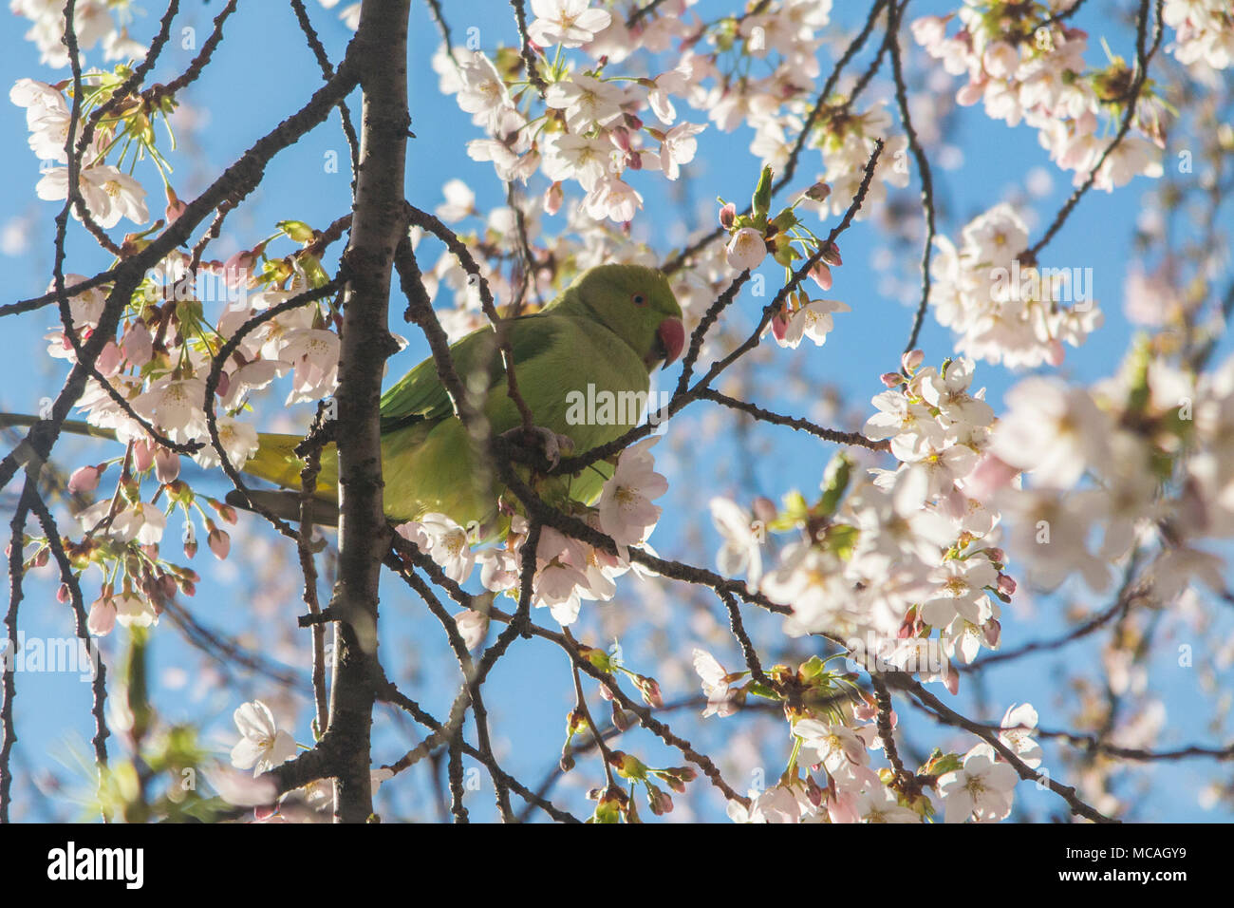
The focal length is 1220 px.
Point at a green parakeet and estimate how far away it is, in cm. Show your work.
Location: (548, 383)
Edge pixels: (0, 423), (677, 319)
Size in the image = sqrt((677 - 0)^2 + (423 - 319)^2) = 685 px
Physical size ≈ 29.0 cm
Distance from the camera = focal length * physical size / size in the image = 1220 * 29.0 / 685 = 51.6 cm
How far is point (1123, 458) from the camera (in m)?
0.25
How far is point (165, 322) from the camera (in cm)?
39.2
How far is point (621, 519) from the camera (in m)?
0.38
